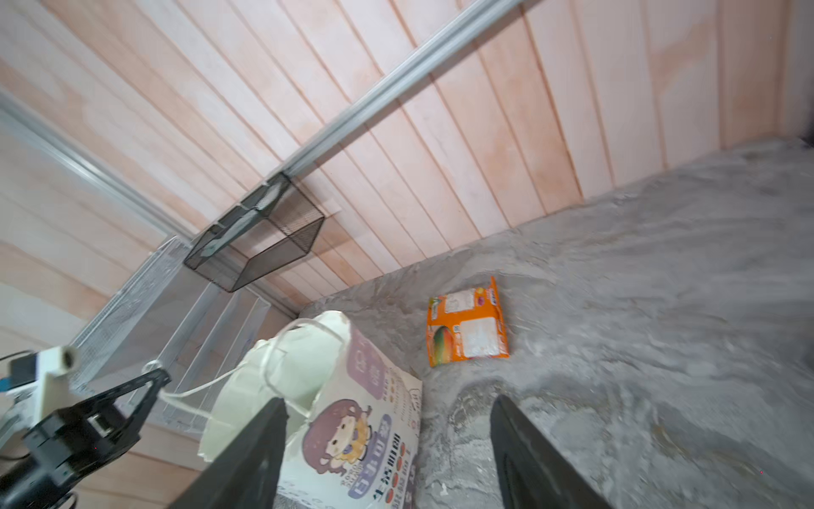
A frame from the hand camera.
Is the orange snack near column 466, row 331 leftward or rightward of the gripper? Answer: right
what depth is the orange snack near column 466, row 331 at
Give it in m. Answer: about 0.503 meters
